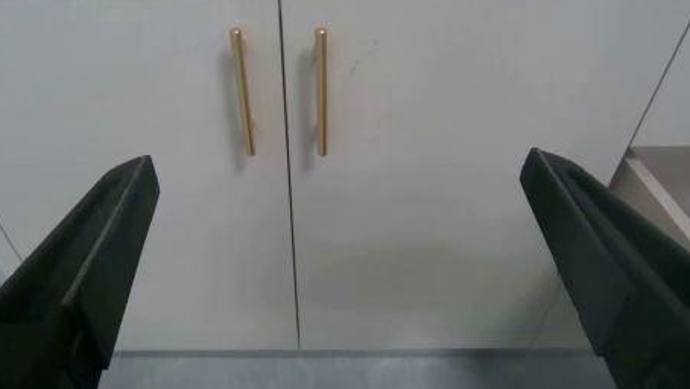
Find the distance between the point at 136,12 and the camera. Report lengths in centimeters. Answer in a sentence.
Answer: I'd say 46.8 cm.
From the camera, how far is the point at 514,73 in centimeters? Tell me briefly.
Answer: About 55.0 cm.
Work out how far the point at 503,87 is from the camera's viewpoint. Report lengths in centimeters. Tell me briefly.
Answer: 55.9 cm, roughly.
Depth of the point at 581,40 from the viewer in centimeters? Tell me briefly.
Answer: Close to 52.8 cm.
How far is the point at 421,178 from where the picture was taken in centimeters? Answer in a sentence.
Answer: The camera is 64.4 cm from the point at 421,178.
